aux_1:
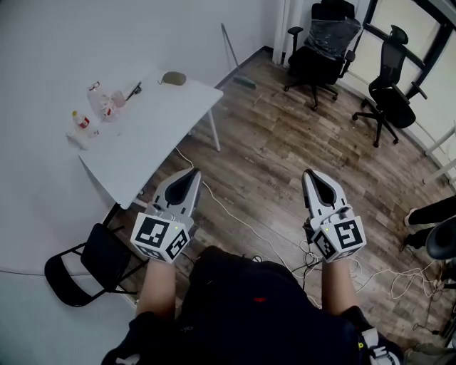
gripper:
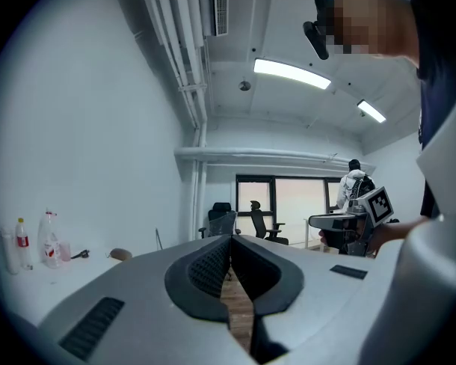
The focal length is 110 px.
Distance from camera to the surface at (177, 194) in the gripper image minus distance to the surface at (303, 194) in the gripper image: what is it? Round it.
-0.5 m.
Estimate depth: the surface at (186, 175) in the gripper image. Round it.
2.4 m.
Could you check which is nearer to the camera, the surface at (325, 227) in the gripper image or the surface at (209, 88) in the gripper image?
The surface at (325, 227) in the gripper image.
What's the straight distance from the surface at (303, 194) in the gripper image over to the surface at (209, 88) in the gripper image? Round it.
3.2 m.
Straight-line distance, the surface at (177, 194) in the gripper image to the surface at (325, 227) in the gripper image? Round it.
2.2 m.
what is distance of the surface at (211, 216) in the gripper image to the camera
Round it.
2.1 m.
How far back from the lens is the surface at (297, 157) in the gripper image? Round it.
1.9 m.
